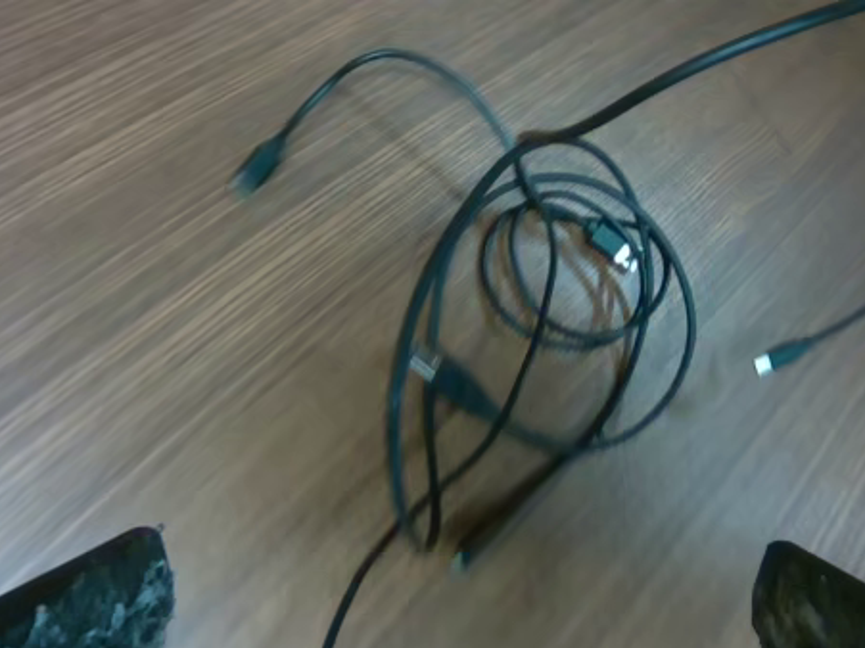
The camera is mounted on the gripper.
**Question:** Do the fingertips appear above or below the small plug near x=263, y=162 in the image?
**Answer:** below

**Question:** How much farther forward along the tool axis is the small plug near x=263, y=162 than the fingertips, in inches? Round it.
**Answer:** 8

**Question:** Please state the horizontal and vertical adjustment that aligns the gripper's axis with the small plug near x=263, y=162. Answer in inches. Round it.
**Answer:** left 3 and up 1

